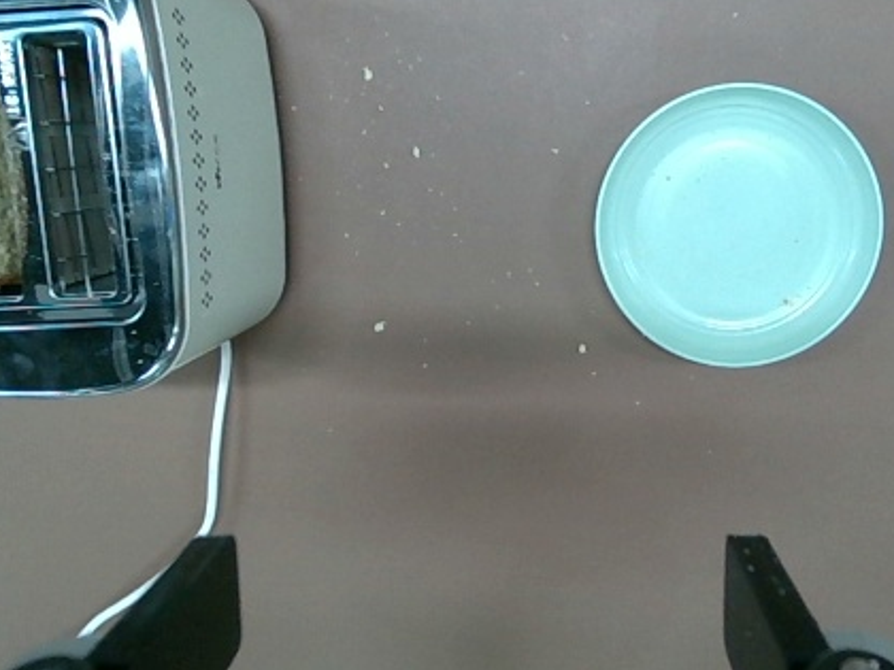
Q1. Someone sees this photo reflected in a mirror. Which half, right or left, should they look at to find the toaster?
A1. Right

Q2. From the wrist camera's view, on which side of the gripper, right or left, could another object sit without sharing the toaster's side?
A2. Right

